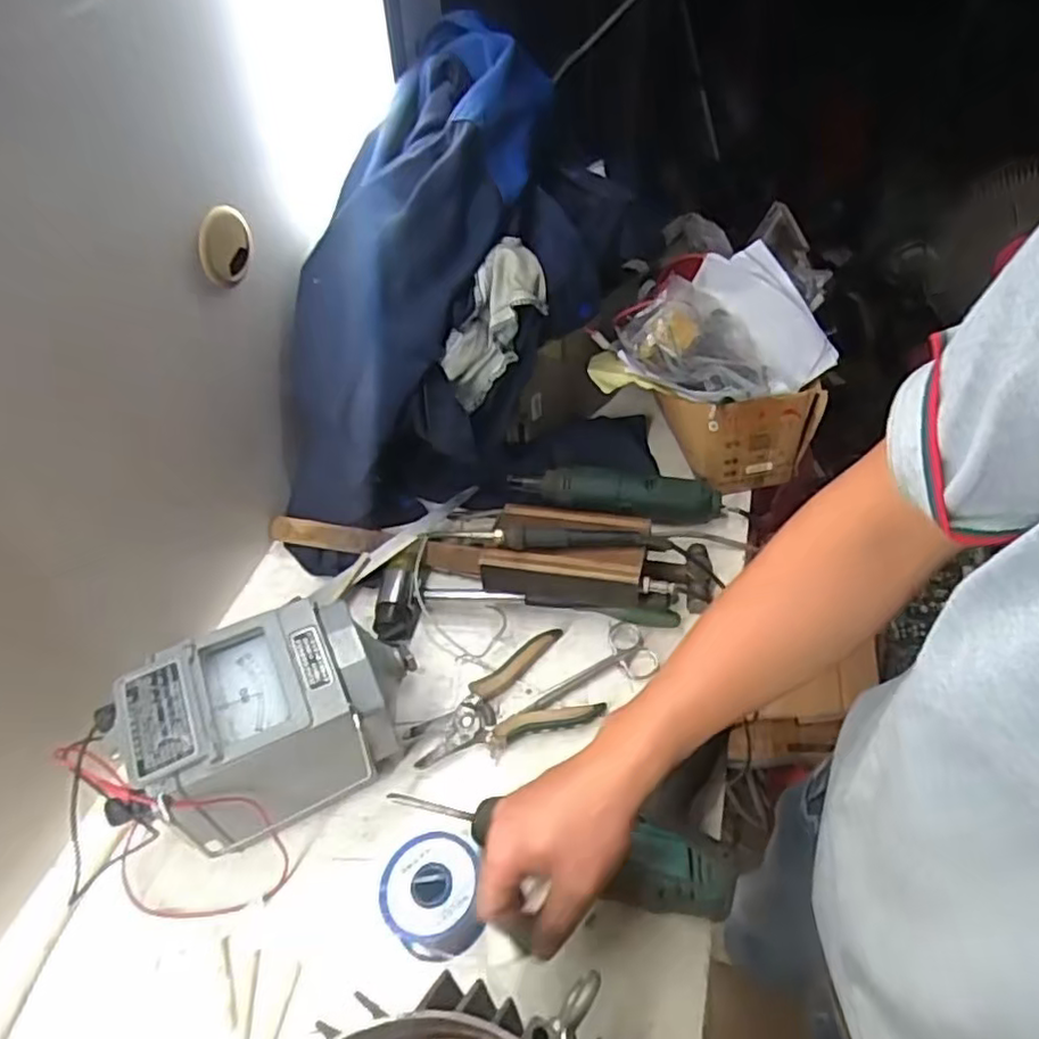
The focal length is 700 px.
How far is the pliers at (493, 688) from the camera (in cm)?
59.5
